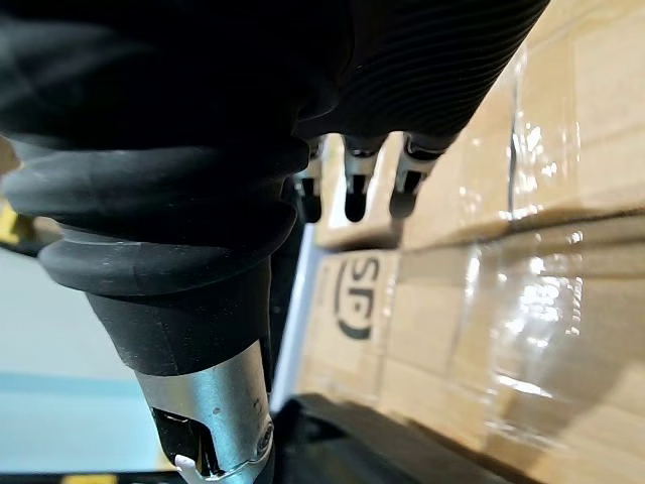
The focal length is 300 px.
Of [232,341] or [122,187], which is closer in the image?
[122,187]

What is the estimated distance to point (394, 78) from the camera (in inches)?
2.79

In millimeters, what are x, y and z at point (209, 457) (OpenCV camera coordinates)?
(-28, 52, 79)

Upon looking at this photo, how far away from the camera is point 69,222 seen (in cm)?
5.2

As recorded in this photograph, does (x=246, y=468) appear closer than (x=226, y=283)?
No

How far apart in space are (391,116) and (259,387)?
3.30 inches

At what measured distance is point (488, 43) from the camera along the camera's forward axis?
0.201ft

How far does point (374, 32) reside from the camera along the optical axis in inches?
2.27

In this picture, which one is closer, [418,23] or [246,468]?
[418,23]

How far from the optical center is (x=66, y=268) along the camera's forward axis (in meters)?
0.053

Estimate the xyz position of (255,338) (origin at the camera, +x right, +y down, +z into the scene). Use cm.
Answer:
(-1.5, 2.0, 7.5)

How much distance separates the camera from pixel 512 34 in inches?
2.41

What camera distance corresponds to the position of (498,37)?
0.061 meters

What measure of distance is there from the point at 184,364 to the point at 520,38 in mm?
101

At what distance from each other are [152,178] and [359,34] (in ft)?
0.150

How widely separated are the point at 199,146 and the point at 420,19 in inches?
1.83

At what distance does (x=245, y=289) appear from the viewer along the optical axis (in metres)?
0.065

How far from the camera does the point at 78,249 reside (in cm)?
5.3

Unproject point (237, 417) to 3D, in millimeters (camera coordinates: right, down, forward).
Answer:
(-21, 42, 79)

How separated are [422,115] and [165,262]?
76 mm
